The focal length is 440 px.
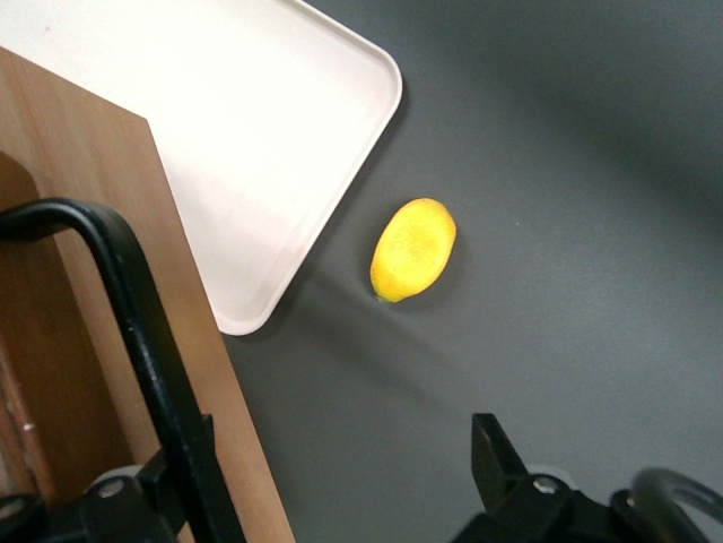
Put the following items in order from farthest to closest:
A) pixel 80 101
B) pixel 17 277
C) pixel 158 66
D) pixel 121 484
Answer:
1. pixel 158 66
2. pixel 80 101
3. pixel 17 277
4. pixel 121 484

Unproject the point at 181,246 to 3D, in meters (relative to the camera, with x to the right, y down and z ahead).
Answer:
(-0.091, -0.013, 0.214)

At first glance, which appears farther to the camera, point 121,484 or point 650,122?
point 650,122

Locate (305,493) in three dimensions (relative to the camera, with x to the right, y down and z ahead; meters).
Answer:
(-0.056, 0.202, 0.394)

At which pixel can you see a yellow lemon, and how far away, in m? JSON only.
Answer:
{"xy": [414, 250], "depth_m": 0.324}

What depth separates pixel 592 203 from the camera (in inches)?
13.49

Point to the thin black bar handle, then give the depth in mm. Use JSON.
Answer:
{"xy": [124, 294], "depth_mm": 108}

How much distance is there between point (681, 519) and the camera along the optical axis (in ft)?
0.275

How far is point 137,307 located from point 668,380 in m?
0.391

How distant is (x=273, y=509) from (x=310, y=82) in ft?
1.019

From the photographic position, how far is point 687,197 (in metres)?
0.334

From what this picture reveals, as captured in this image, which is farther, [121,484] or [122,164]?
[122,164]

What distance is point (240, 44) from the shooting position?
36.3cm

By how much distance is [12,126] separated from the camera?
13.9cm

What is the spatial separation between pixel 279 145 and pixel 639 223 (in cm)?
29.8

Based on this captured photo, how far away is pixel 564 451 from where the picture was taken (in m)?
0.362

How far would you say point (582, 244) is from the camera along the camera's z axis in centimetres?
34.6

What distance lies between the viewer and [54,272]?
134mm

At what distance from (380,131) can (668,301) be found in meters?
0.267
